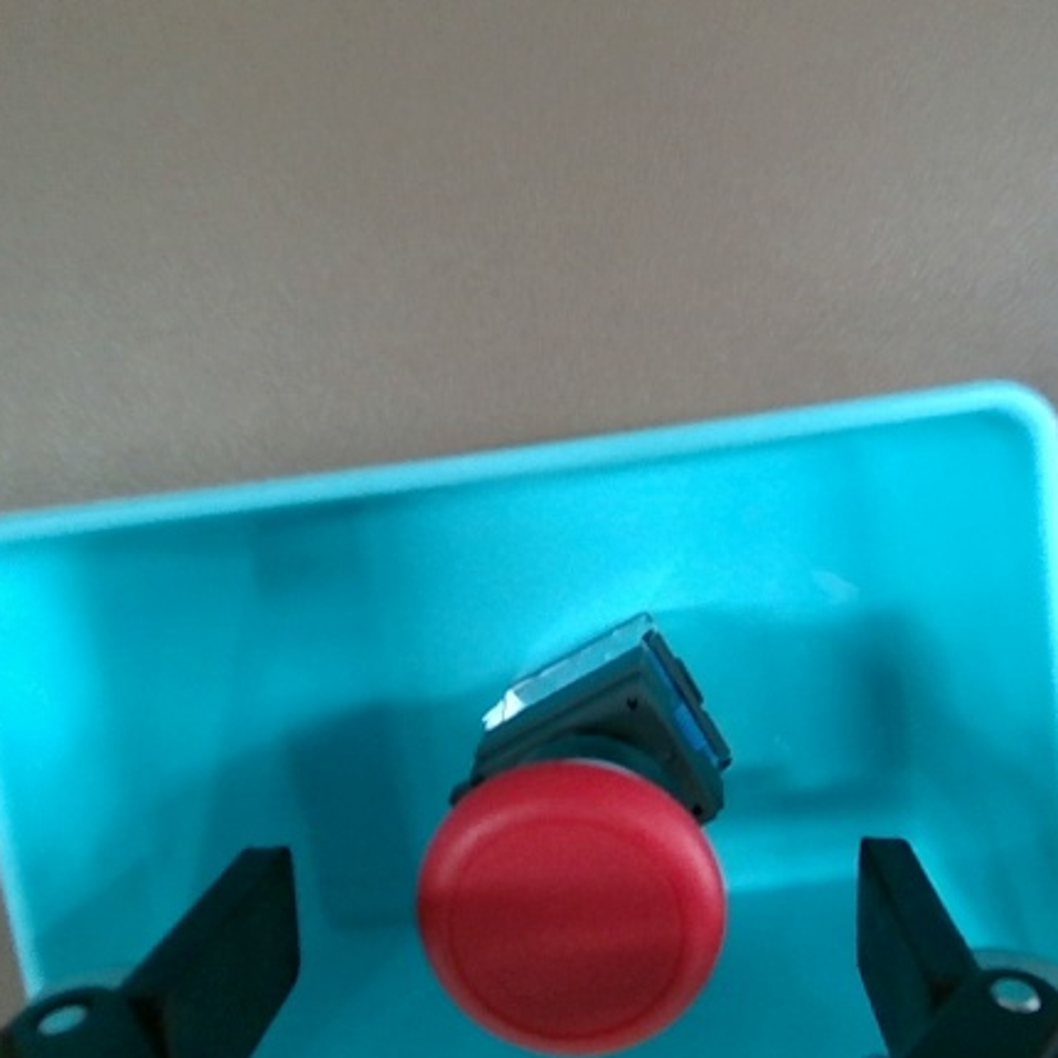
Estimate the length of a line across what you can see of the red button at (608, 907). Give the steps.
Physical size ≈ 3.7 cm
Edge pixels: (419, 907), (724, 907)
Size in pixels = 724 - 419 = 305 px
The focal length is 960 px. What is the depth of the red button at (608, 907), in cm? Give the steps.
Distance = focal length · physical size / size in pixels = 960 · 3.7 / 305 = 11.6 cm
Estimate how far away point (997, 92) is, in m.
0.177
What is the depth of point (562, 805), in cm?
11.3
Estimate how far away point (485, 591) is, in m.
0.190
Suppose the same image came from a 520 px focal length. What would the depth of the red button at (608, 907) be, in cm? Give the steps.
Distance = focal length · physical size / size in pixels = 520 · 3.7 / 305 = 6.3 cm
